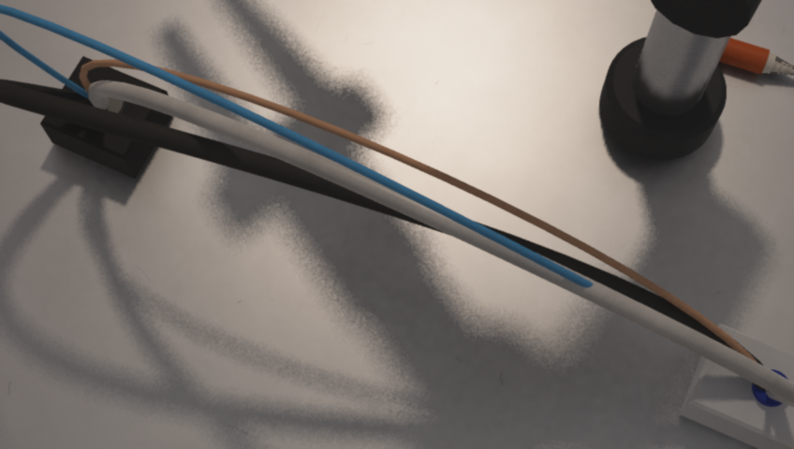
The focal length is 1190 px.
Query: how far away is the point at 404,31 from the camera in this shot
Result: around 78.6 cm
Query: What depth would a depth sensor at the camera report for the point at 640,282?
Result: around 62.0 cm
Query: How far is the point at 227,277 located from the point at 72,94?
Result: around 14.3 cm
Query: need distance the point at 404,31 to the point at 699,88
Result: around 20.0 cm
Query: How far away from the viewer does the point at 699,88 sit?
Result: around 69.7 cm
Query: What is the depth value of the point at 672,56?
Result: around 66.3 cm
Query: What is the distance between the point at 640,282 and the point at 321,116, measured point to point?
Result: around 24.7 cm
